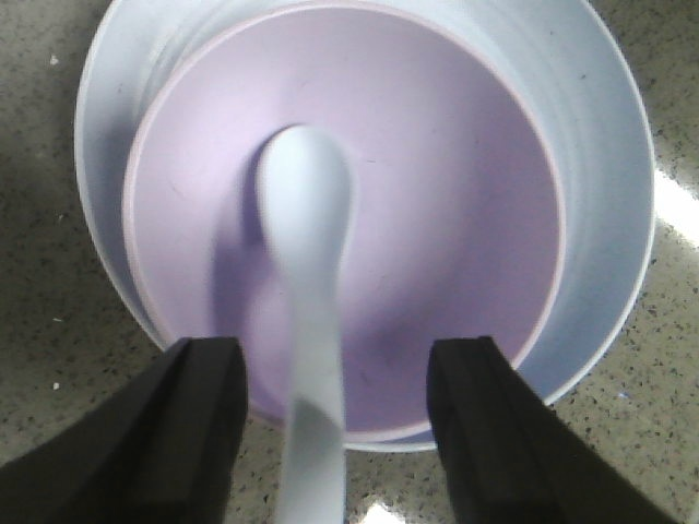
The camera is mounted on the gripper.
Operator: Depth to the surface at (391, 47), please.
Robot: 199 millimeters, roughly.
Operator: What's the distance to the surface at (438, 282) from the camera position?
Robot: The camera is 206 millimeters from the surface at (438, 282).
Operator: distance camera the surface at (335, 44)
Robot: Looks like 201 millimeters.
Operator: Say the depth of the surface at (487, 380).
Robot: I'd say 99 millimeters.
